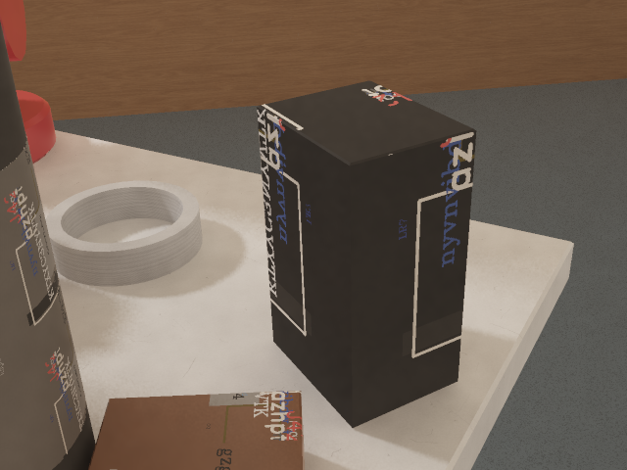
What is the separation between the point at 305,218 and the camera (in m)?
0.340

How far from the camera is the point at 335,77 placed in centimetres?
330.1

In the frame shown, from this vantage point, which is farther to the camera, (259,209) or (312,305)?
(259,209)

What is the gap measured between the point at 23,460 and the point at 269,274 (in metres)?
0.154

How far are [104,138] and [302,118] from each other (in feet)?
9.348

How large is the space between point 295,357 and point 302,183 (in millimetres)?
103

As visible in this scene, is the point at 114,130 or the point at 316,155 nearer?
the point at 316,155

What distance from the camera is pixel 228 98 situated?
10.783 feet

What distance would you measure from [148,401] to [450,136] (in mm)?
164

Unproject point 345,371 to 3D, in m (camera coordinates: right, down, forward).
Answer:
(0.014, 0.060, 0.347)

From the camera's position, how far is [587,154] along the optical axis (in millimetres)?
2777

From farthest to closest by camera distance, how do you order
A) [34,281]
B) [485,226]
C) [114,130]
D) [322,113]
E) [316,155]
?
1. [114,130]
2. [485,226]
3. [322,113]
4. [316,155]
5. [34,281]

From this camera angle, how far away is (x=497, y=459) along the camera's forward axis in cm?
153.4

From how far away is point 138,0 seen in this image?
10.014 ft

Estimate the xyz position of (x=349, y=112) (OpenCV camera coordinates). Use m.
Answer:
(0.015, -0.053, 0.340)

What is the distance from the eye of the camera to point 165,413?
31.9 centimetres

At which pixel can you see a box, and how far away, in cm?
(366, 243), 31.4 cm

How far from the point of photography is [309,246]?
13.55 inches
